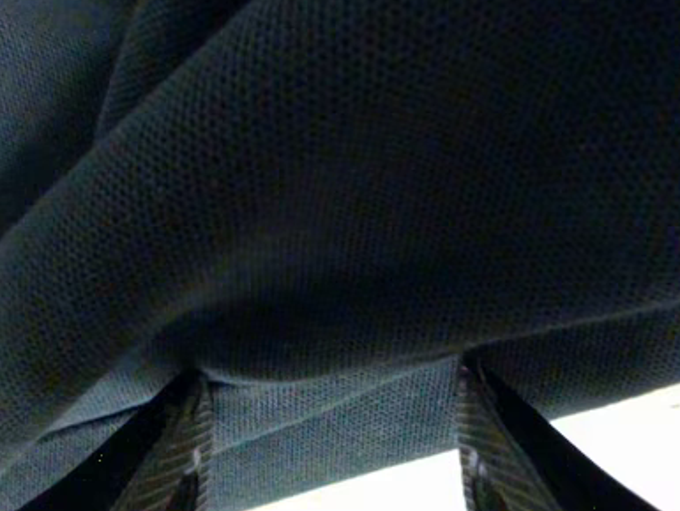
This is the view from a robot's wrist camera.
Where is the black fabric @ 287,140 left-right relative to the gripper fingers, and how far? In cm, please. Answer: Estimate: 0.4 cm left.
